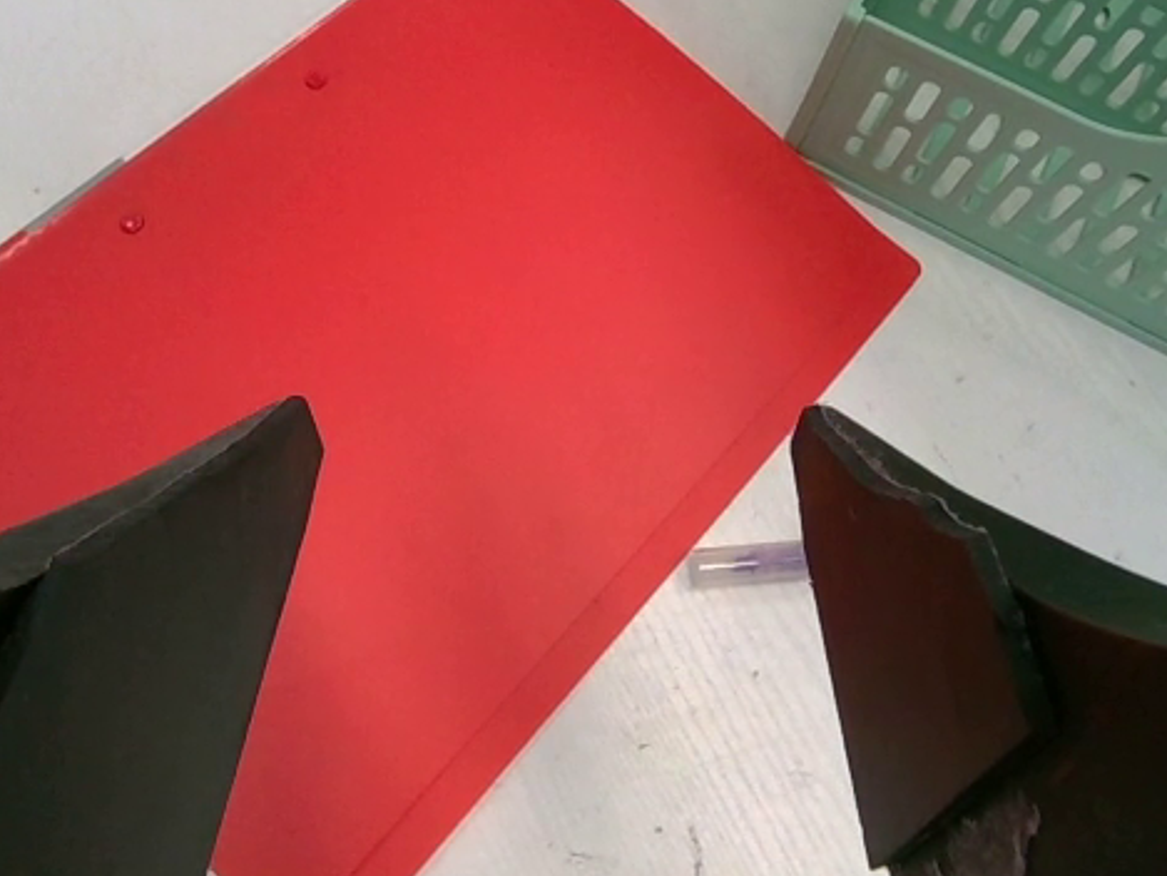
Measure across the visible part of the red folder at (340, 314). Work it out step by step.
Actual size ≈ 24.3 cm
Edge pixels: (176, 128), (620, 629)
Size in pixels = √((620 − 176)² + (629 − 128)²) = 669 px
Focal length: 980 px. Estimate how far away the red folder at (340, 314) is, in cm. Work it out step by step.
Depth = focal length × actual size ÷ size in pixels = 980 × 24.3 ÷ 669 = 35.6 cm
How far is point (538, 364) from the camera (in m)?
0.348
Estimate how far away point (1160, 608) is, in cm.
7.6
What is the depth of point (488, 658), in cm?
31.1
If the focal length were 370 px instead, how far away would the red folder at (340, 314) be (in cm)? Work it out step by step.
Depth = focal length × actual size ÷ size in pixels = 370 × 24.3 ÷ 669 = 13.4 cm
